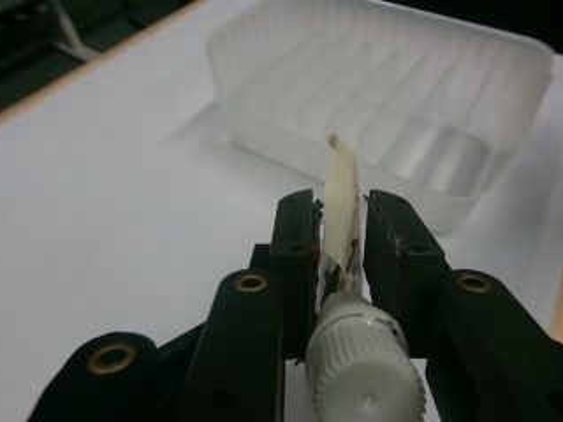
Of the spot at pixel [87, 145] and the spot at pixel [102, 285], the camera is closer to the spot at pixel [102, 285].
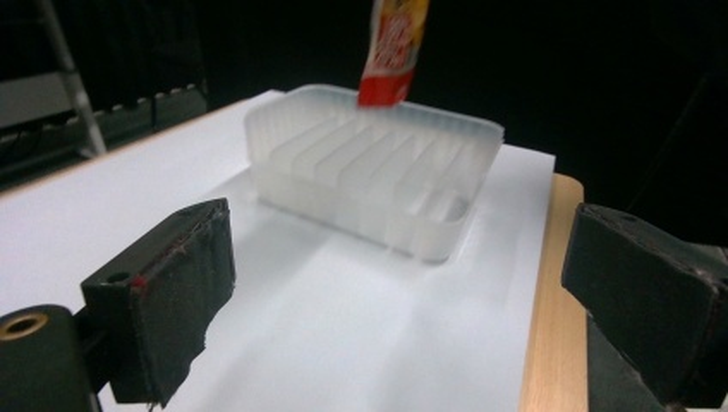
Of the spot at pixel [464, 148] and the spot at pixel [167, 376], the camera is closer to the spot at pixel [167, 376].
